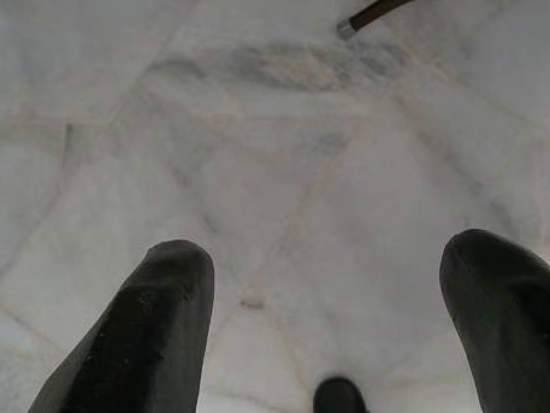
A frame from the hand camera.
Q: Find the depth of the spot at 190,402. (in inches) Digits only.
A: 3.4
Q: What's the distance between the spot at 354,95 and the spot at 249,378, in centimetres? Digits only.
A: 42.8
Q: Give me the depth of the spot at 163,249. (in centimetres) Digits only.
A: 9.8
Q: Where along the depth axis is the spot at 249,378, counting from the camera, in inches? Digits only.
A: 25.6
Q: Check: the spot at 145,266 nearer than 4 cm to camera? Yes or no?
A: no
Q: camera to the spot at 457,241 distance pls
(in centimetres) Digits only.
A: 10.4
